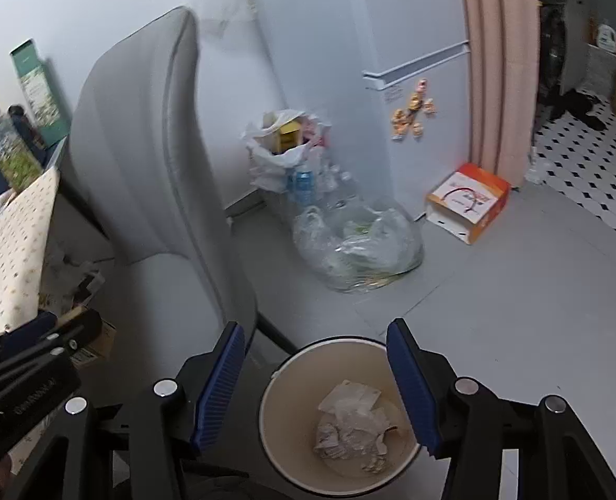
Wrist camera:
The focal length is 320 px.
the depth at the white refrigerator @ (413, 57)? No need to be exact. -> 70 cm
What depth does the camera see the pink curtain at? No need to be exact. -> 64 cm
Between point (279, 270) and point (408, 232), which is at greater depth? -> Point (279, 270)
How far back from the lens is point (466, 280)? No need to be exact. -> 92 cm
